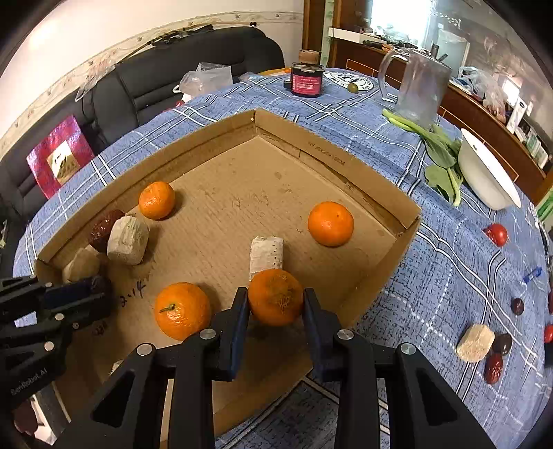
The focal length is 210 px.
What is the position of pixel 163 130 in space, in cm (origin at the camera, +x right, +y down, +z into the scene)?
(-16.1, -15.9, 25.2)

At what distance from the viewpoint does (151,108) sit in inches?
29.06

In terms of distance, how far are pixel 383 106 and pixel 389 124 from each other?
3.39 inches

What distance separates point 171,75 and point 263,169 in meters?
0.98

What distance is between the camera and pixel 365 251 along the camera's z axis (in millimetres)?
157

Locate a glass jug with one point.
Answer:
(419, 86)

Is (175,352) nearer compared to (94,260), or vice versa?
(175,352)

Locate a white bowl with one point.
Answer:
(487, 176)

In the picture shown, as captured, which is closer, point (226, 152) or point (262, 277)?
point (262, 277)

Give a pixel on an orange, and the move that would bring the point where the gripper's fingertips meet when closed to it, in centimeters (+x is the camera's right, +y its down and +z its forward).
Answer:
(275, 296), offset (0.0, -0.7, -2.4)

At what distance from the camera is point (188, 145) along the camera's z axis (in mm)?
188

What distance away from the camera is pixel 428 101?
0.735 ft

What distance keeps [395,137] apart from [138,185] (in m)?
0.34

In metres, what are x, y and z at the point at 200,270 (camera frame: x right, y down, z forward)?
(-0.053, 0.024, 0.147)

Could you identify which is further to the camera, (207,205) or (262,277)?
(207,205)

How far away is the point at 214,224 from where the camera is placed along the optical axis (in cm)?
16.8

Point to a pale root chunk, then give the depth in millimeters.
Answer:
(266, 254), 125 millimeters

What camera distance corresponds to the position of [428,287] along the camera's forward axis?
14.0 cm

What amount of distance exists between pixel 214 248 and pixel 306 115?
9.43 inches

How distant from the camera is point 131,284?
13.8cm

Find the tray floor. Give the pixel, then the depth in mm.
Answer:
(241, 193), 186 mm

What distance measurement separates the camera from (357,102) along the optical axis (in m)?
0.31
